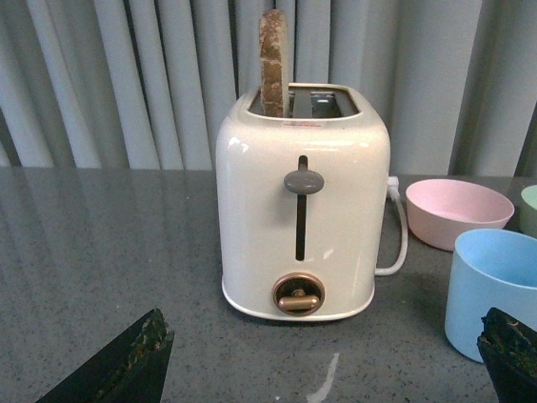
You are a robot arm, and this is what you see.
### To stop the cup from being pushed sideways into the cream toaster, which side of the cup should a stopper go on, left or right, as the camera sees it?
Left

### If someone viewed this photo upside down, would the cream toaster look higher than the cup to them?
No

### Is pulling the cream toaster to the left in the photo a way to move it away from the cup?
Yes

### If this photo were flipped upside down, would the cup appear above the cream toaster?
Yes

